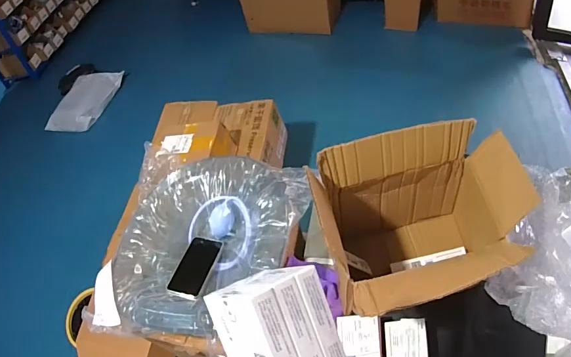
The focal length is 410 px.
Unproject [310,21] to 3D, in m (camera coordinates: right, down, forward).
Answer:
(0.162, -0.982, 2.387)

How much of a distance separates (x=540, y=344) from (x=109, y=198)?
2062 mm

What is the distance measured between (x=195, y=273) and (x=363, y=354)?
0.363m

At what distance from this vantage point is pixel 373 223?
0.785 m

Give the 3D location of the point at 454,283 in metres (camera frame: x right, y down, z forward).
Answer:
(0.228, 0.138, 0.495)

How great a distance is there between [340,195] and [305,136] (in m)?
1.454

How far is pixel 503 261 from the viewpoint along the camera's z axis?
19.33 inches

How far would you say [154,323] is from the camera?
64.3cm

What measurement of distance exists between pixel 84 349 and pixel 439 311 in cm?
90.2

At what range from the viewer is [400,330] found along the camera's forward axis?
25.42 inches

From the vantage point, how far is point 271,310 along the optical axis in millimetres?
242

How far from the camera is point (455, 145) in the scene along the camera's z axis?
2.123 ft

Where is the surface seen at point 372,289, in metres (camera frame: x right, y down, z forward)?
(0.122, 0.152, 0.536)

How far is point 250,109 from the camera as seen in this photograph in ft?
4.999

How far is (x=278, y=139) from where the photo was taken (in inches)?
61.11

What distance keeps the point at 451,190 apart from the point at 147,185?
2.099 ft

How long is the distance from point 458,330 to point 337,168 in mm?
383

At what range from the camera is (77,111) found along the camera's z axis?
2285mm
